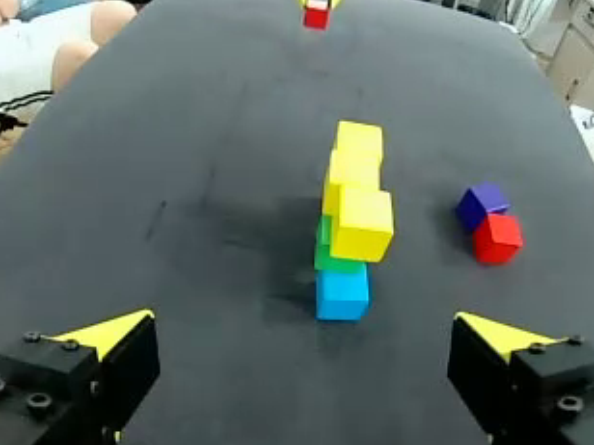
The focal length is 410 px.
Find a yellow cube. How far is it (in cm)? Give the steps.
Location: (363, 228)
Edge pixels: (360, 258), (365, 187)
Size in the image = sqrt((365 - 360)**2 + (258 - 187)**2) = 71 px
Real size ~ 4.1 cm
Distance = focal length * real size / size in the image = 410 * 4.1 / 71 = 23.7 cm
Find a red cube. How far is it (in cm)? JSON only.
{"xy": [500, 237], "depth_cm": 30.1}
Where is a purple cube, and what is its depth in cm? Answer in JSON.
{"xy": [483, 199], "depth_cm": 32.9}
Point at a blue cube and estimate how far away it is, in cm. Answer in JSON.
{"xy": [342, 291], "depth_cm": 25.1}
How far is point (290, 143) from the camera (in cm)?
39.2
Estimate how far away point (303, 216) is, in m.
0.33
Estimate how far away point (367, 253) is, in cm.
22.8
